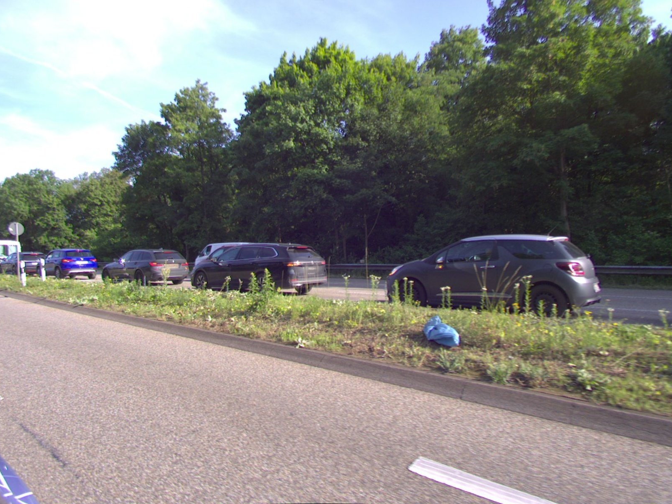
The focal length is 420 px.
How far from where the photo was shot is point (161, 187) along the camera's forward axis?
125ft

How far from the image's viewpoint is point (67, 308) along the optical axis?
462 inches

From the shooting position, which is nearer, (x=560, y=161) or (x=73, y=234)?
(x=560, y=161)

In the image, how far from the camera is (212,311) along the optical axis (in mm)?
9031

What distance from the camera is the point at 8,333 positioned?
27.0 ft

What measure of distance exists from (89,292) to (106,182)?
60450 millimetres

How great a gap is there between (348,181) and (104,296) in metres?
15.3

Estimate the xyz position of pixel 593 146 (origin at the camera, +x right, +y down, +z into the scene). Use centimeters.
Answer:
(1205, -482, 2006)

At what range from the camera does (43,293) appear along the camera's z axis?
14908mm

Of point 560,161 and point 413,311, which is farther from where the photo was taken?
point 560,161

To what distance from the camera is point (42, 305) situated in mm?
12943

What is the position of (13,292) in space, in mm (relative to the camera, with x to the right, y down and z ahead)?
(-12877, 1557, 16287)

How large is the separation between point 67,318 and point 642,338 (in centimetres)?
1157

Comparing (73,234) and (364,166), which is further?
(73,234)

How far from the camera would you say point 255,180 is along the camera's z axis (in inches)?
1078

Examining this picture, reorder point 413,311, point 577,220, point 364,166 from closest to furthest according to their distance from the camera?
point 413,311, point 577,220, point 364,166

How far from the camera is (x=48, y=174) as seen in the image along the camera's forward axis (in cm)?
6922

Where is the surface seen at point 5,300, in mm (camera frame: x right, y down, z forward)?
(-12202, 1742, 15071)

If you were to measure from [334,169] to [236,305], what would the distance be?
1777 centimetres

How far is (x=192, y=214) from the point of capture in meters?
36.5

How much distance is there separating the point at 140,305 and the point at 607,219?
20553 millimetres

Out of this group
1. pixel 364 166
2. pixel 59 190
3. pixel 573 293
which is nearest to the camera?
pixel 573 293

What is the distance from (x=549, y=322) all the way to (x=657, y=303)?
5.96 meters
